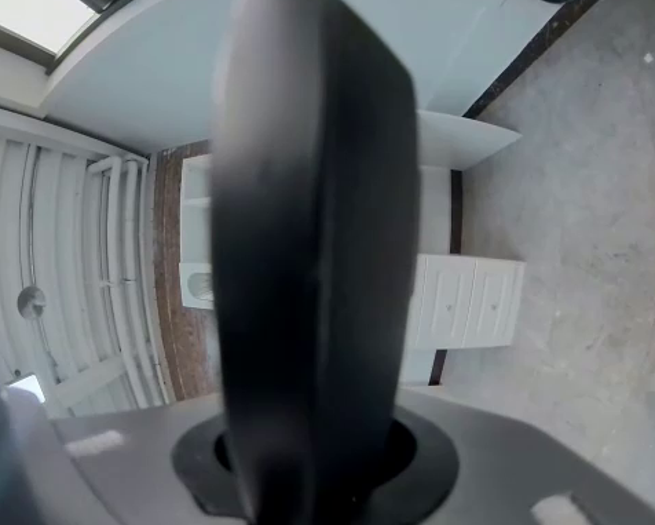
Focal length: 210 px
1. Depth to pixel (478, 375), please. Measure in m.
It's about 0.951m away.
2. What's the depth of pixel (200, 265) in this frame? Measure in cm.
Somewhere near 118.1cm.
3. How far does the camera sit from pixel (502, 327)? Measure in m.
I'd say 0.747m.
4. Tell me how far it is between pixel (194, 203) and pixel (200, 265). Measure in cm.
~41.0cm
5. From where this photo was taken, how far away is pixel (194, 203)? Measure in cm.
That's 119.6cm.
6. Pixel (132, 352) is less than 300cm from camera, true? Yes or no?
yes
